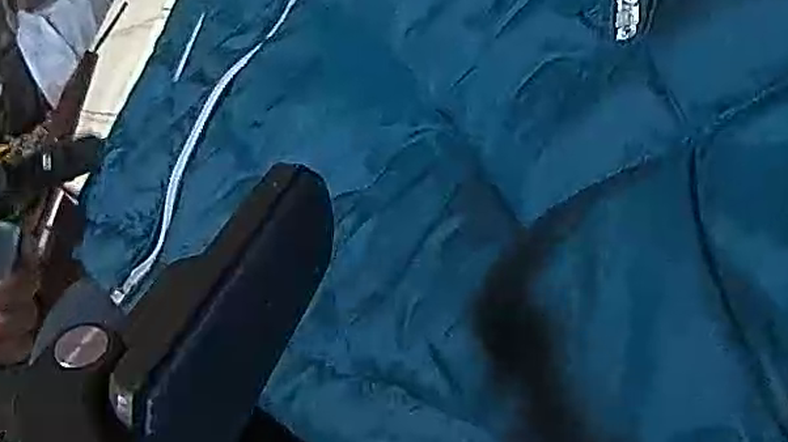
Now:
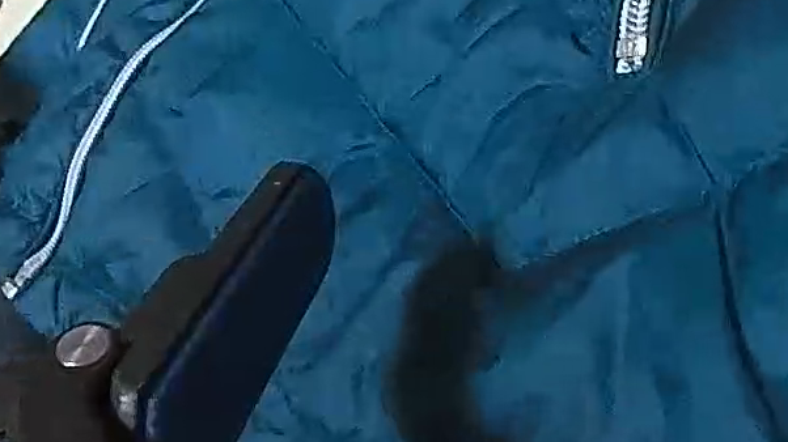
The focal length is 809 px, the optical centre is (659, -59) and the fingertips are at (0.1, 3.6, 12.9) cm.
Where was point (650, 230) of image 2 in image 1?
[637, 175]
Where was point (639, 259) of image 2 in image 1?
[625, 200]
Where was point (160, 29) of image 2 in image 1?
[242, 55]
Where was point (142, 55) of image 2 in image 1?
[227, 80]
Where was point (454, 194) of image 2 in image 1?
[489, 162]
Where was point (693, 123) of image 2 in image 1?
[676, 79]
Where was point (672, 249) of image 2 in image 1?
[652, 188]
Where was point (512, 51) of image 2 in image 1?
[531, 33]
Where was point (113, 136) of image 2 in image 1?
[204, 153]
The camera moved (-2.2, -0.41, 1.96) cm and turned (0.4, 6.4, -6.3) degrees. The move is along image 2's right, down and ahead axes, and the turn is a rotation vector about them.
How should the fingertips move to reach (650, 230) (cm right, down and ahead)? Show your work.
Same point in image 1: (637, 175)
Lens distortion: small
Corrected for the turn = (637, 175) rotated by (-0.4, -6.4, 6.3) degrees = (520, 175)
Disparity in x = 520 - 650 = -130 px
Pixels from centre = 520 - 659 = -139 px
Depth = (focal length * move right - pixels from centre * move ahead) / disparity = (809 * (-2.2) - (-139) * 1.96) / (-130) = (-1779.8 - (-272.44)) / (-130) = -1507.36 / (-130) = 11.6 cm
Right of the camera ≈ -0.1 cm
Down from the camera ≈ 4.3 cm
From the fingertips = (right, down, depth) - fingertips = (-0.1, 4.3, 11.6) - (0.1, 3.6, 12.9) = (-0.2, 0.7, -1.3) cm
Would the fingertips close on that exact spot? yes
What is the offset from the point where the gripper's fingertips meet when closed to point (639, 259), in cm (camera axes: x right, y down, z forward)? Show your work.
Same point in image 1: (625, 200)
Lens distortion: large, but it has little effect on this depth
Corrected for the turn = (625, 200) rotated by (-0.4, -6.4, 6.3) degrees = (505, 199)
Disparity in x = 505 - 639 = -134 px
Pixels from centre = 505 - 659 = -154 px
Depth = (focal length * move right - pixels from centre * move ahead) / disparity = (809 * (-2.2) - (-154) * 1.96) / (-134) = (-1779.8 - (-301.84)) / (-134) = -1477.96 / (-134) = 11.0 cm
Right of the camera ≈ -0.3 cm
Down from the camera ≈ 4.6 cm
From the fingertips = (right, down, depth) - fingertips = (-0.3, 4.6, 11.0) - (0.1, 3.6, 12.9) = (-0.4, 1.0, -1.9) cm
Would the fingertips close on that exact spot? yes
